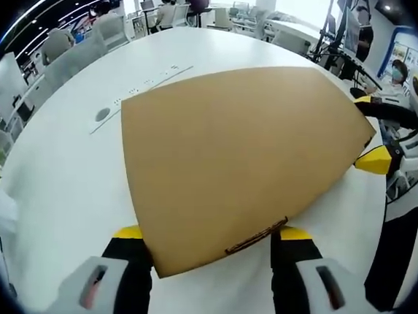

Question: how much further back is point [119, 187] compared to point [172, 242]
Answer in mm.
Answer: roughly 113 mm

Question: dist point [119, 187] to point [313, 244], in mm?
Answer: roughly 227 mm

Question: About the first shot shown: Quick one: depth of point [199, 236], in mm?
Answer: roughly 79 mm

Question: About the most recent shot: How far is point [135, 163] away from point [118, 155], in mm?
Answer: roughly 147 mm

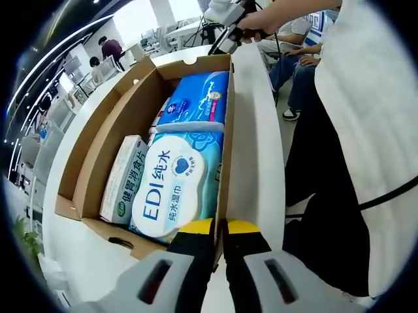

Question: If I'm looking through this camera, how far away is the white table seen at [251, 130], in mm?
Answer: roughly 219 mm

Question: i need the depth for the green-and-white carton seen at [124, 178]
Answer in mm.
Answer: roughly 139 mm

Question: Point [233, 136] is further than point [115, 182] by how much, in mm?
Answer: roughly 87 mm

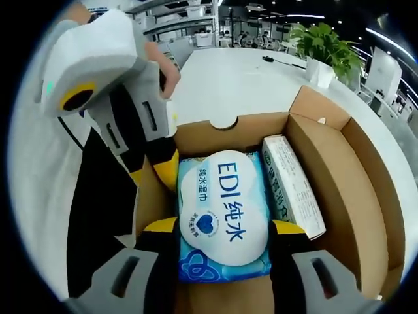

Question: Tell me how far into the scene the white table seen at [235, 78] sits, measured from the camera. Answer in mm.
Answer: roughly 437 mm

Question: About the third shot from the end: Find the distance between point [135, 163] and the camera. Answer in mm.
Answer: roughly 102 mm

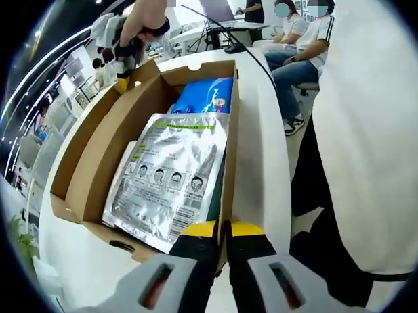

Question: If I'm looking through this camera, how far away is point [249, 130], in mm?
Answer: roughly 232 mm

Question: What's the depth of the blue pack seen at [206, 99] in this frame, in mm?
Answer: roughly 201 mm

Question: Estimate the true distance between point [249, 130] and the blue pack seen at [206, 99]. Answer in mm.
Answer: roughly 88 mm

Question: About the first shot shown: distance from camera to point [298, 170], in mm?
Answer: roughly 102 mm

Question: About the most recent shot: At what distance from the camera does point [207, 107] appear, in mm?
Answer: roughly 189 mm

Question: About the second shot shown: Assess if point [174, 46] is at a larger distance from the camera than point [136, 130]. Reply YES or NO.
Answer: YES

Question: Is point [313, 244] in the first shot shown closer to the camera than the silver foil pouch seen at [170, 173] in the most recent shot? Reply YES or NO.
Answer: YES

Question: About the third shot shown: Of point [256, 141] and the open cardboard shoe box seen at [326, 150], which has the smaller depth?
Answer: the open cardboard shoe box seen at [326, 150]

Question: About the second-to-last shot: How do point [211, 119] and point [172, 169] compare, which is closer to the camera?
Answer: point [172, 169]

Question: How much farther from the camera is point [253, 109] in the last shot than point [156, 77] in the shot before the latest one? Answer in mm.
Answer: 176 mm

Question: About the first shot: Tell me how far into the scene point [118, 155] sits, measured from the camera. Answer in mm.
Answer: roughly 217 mm

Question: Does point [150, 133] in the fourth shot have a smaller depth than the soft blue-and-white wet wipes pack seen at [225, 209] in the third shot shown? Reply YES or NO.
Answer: NO

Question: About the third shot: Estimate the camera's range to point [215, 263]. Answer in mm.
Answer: roughly 87 mm

